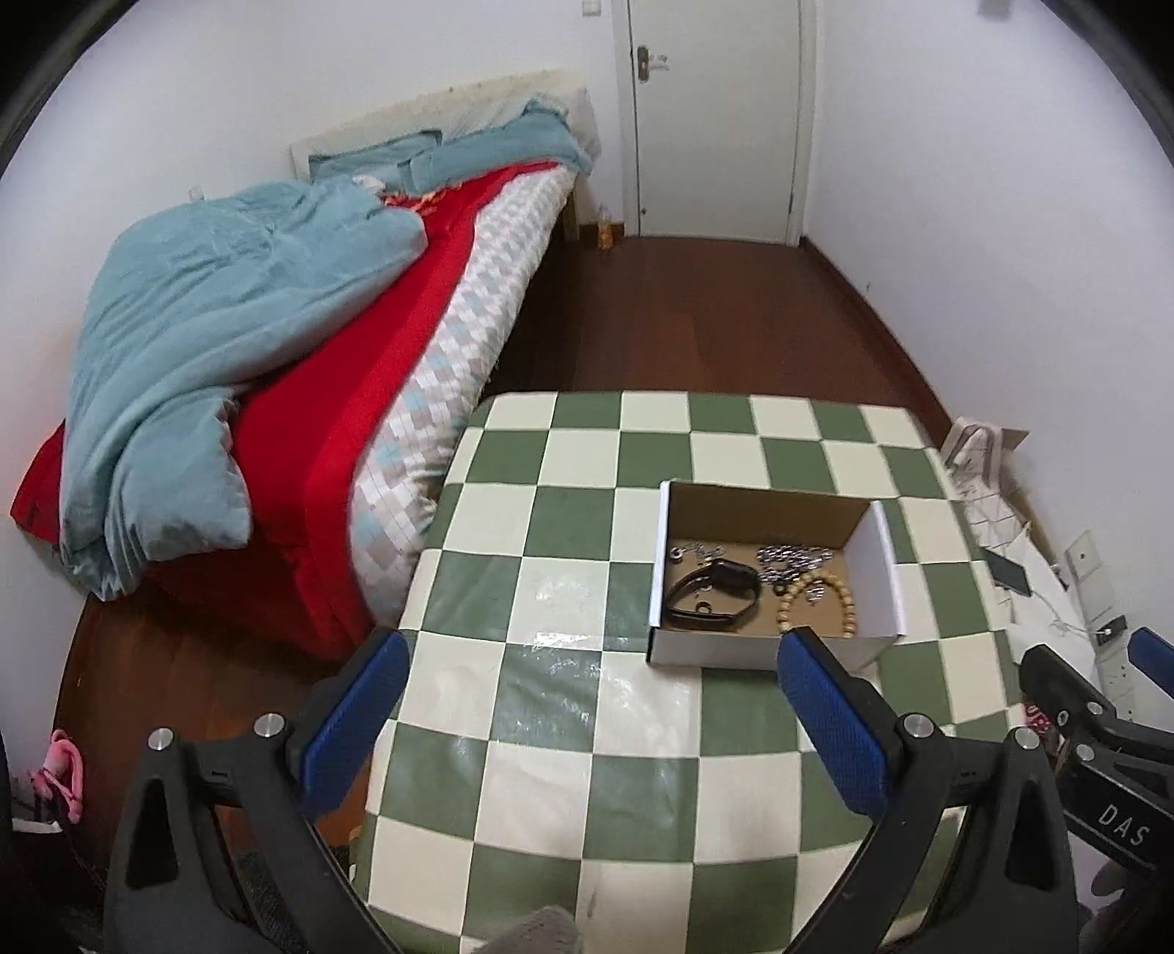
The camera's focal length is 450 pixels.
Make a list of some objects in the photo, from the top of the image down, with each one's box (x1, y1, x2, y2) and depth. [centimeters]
1. bed: [147, 70, 599, 659], 44.0 cm
2. blue pillow: [402, 103, 592, 195], 142.6 cm
3. blue pillow: [308, 130, 442, 192], 152.3 cm
4. red blanket: [12, 162, 553, 659], 43.4 cm
5. plastic bottle: [597, 205, 613, 250], 191.9 cm
6. white cardboard box: [647, 481, 906, 671], 35.8 cm
7. silver metal chain: [756, 544, 834, 605], 36.2 cm
8. wooden bead bracelet: [777, 570, 856, 636], 33.6 cm

